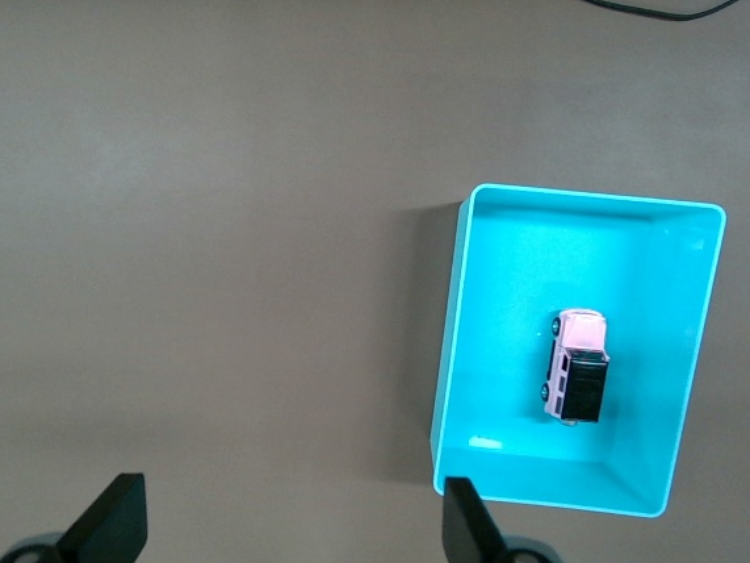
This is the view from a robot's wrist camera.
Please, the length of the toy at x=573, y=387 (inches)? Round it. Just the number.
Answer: 5
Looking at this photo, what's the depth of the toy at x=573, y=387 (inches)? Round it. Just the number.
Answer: 21
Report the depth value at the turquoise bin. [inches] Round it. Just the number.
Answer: 22
